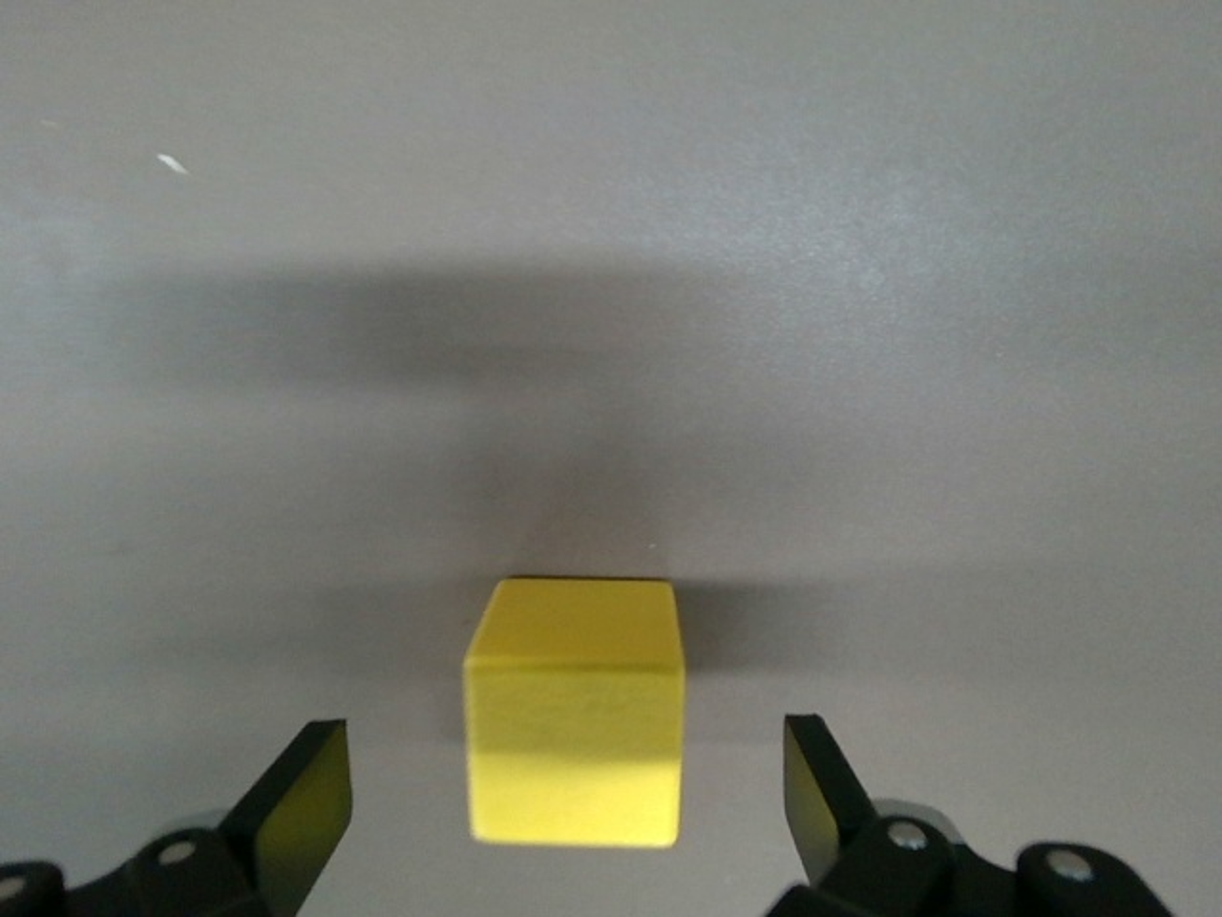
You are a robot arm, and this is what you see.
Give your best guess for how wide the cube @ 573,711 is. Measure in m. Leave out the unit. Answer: 0.05
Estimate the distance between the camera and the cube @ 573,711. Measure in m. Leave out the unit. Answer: 0.17
